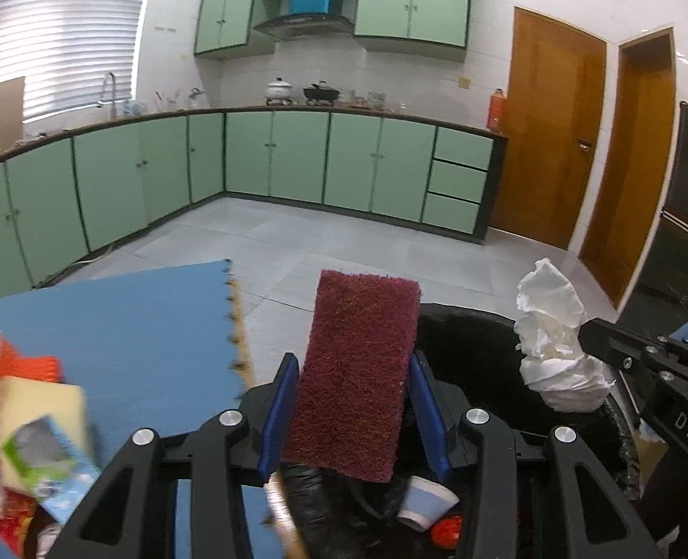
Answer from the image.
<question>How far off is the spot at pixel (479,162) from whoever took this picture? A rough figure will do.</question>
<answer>1.7m</answer>
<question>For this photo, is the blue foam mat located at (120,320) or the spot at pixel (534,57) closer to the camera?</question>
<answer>the blue foam mat located at (120,320)</answer>
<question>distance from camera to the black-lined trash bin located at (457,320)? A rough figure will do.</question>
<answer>0.3m</answer>
